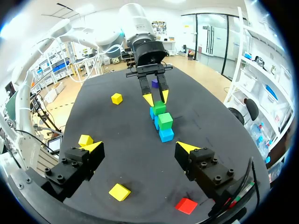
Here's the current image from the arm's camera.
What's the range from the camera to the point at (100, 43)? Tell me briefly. Somewhere near 0.237 metres.
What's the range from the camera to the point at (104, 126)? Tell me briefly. Somewhere near 0.302 metres.
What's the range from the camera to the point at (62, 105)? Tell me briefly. Somewhere near 1.644 metres.
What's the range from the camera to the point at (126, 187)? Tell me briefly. Somewhere near 0.163 metres.
